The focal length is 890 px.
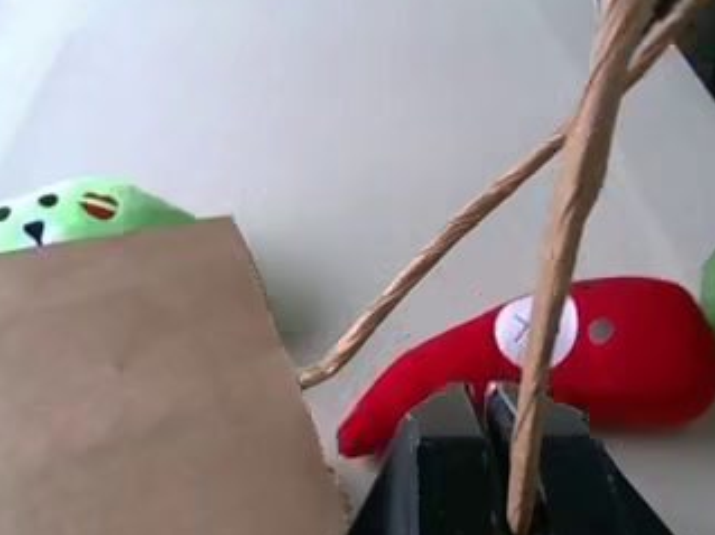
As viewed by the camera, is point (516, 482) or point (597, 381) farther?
point (597, 381)

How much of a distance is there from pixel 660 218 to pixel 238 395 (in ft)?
0.64

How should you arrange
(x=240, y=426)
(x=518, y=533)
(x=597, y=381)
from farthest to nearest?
(x=597, y=381)
(x=240, y=426)
(x=518, y=533)

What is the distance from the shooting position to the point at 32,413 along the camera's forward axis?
0.14 m

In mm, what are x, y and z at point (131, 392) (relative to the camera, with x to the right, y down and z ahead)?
(-36, 20, 143)

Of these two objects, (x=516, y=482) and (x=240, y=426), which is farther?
(x=240, y=426)

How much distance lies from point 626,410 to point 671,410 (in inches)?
0.43

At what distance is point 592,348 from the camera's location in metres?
0.22

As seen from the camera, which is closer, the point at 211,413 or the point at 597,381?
the point at 211,413

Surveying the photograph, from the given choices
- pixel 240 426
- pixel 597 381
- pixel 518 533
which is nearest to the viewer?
pixel 518 533

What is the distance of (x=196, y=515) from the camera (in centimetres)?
12.3

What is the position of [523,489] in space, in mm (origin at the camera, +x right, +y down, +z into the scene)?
(13, 17, 67)

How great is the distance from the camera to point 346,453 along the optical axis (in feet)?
0.75

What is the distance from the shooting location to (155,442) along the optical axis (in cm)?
13.5

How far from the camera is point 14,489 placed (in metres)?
0.13

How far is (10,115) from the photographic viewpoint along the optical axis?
1.421 ft

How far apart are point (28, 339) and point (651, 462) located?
0.515ft

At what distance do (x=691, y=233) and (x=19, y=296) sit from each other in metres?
0.21

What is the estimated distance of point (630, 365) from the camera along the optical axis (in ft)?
0.70

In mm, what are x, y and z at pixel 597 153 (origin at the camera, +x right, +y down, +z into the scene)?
(17, -8, 63)

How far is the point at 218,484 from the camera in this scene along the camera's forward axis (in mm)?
127

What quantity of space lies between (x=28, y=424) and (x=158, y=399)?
0.82 inches

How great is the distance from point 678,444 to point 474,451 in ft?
0.58
